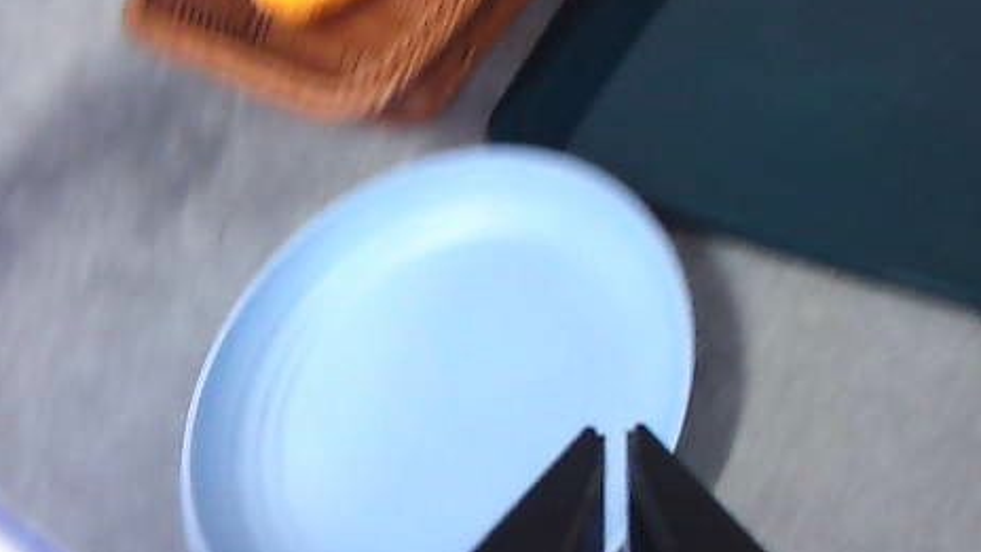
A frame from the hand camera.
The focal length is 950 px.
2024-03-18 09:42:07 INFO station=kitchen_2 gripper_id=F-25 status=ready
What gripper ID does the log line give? F-25
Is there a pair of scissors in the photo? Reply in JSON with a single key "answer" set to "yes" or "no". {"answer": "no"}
Say whether the flat black tray seen at (912,100) is left of the gripper. Nope
Forward distance along the gripper's axis, fingertips to the blue plate seen at (436,379)? No need to be exact. Reply in plain English. 22 cm along the approach axis.
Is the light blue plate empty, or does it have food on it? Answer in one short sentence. The part of the plate in view is empty.
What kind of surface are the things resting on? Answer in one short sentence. They are resting on a grey surface that looks like fabric.
